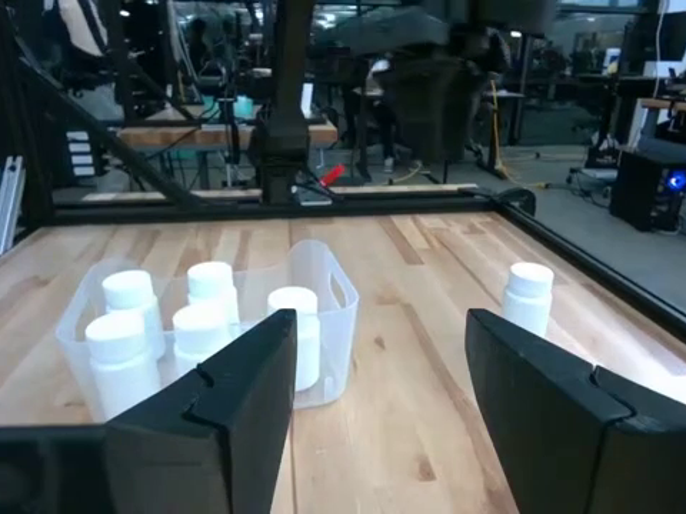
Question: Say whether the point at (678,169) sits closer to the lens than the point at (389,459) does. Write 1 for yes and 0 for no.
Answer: 0

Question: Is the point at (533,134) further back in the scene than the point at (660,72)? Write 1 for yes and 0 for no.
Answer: 1

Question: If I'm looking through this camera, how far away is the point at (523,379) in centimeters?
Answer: About 8.0 centimeters.

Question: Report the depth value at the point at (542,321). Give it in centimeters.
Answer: About 40.8 centimeters.

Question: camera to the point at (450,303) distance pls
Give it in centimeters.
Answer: About 49.9 centimeters.

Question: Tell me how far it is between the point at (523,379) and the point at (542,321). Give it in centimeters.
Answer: About 36.0 centimeters.

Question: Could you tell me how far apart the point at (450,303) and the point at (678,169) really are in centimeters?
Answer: About 326.4 centimeters.

